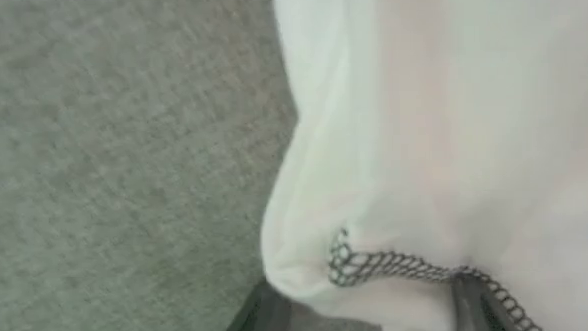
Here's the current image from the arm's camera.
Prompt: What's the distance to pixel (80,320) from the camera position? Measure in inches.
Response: 3.5 inches, roughly.

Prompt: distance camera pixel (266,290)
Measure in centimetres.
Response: Close to 8.9 centimetres.

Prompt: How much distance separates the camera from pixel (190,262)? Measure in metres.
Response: That's 0.088 metres.

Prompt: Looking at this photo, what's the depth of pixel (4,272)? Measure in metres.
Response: Pixel (4,272) sits about 0.087 metres away.

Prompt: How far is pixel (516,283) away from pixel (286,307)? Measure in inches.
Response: roughly 1.8 inches

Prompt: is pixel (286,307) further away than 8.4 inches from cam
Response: no

